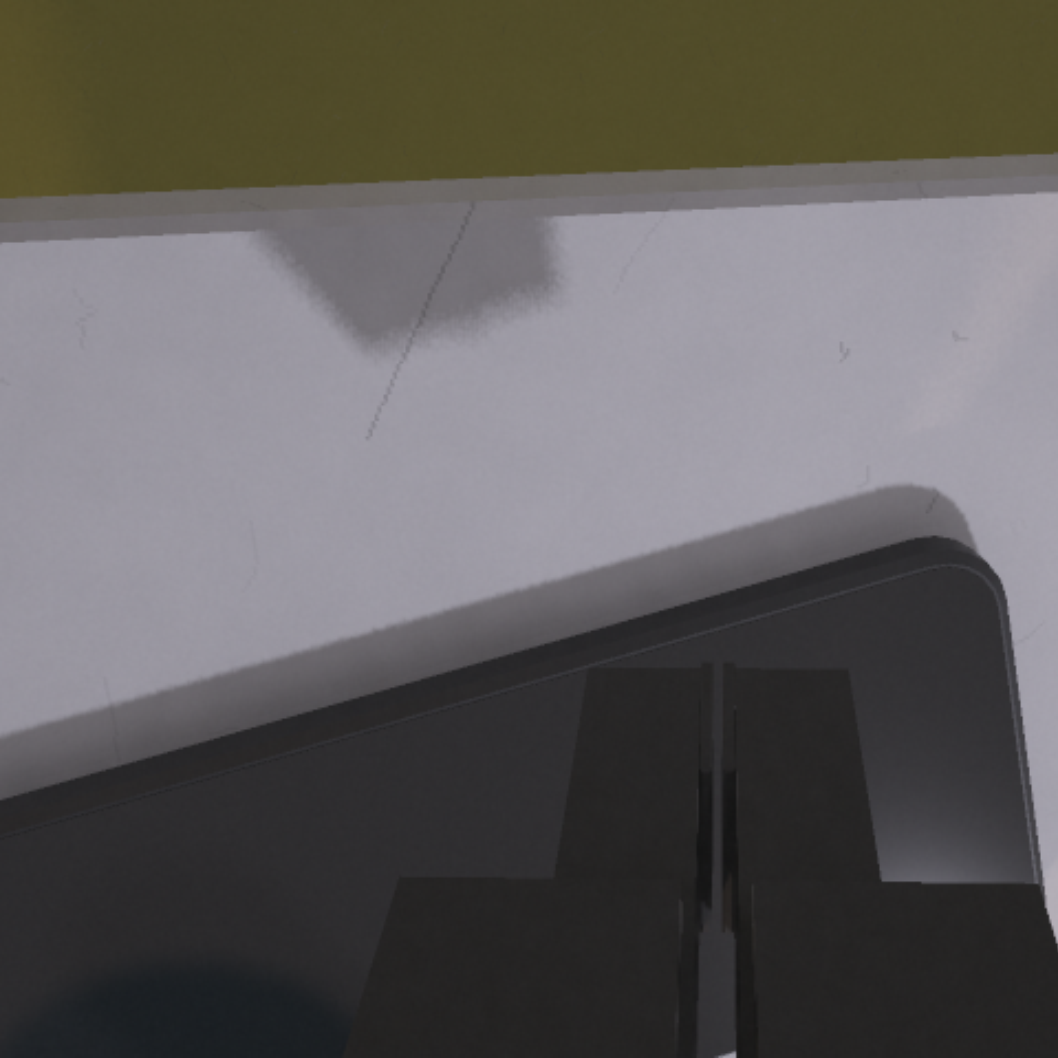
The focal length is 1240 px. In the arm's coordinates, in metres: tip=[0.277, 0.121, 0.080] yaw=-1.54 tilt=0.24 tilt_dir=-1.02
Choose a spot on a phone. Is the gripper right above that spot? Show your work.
Phone: at (424, 776)
Going straight down, the gripper lands at: (655, 584)
Offset right in the picture ≈ -0.034 m
Offset up in the picture ≈ -0.022 m
Picture right, in the arm's axes = (cos(yaw), sin(yaw)) = (cos(-1.54), sin(-1.54)) = (0.031, -1.000)
Picture up, in the arm's axes = (-sin(yaw), cos(yaw)) = (1.000, 0.031)
Move = offset right × picture right + offset up × picture up = -0.034 × (0.031, -1.000) + (-0.022) × (1.000, 0.031) = (-0.023, 0.033) m
Target = tip + move = (0.277, 0.121) + (-0.023, 0.033) = (0.254, 0.154) m
Length of the move = √((-0.023)² + 0.033²) = 0.040 m
Lined up (within 0.02 m)? 0.040 ≥ 0.02, so no
